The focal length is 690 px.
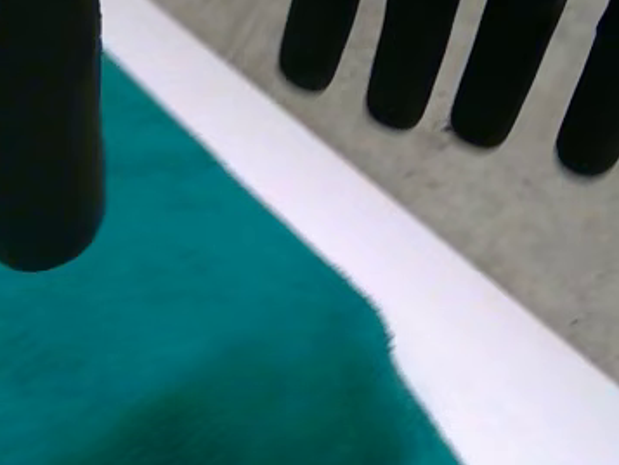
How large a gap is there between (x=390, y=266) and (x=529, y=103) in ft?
0.59

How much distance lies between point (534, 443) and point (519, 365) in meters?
0.08

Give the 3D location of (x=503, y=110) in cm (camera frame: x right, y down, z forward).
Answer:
(4.8, -3.0, 16.6)

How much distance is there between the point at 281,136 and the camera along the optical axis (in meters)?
0.57

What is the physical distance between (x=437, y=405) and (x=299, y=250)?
0.12 metres

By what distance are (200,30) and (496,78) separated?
0.55 m

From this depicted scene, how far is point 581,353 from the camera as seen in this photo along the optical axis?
564mm

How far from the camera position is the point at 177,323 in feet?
1.01

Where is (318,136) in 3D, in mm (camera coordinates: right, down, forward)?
(8, -88, 626)

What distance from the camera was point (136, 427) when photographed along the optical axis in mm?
248

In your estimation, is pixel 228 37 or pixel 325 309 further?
pixel 228 37

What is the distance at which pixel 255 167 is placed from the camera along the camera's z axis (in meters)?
0.50

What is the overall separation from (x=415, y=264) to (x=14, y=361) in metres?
0.33

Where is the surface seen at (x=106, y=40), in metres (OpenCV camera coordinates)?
(-0.154, -0.146, 0.527)

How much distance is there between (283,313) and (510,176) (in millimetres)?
289

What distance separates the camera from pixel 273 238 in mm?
407

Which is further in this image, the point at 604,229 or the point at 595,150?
the point at 604,229

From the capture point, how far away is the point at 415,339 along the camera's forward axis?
0.43m

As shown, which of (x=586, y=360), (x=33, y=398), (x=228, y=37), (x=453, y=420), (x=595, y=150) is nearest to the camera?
(x=595, y=150)

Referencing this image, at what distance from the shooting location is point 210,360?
0.30m

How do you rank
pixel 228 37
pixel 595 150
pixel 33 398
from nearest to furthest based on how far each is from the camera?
pixel 595 150
pixel 33 398
pixel 228 37

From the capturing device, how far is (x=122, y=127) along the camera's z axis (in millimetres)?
413

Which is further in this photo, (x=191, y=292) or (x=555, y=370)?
(x=555, y=370)
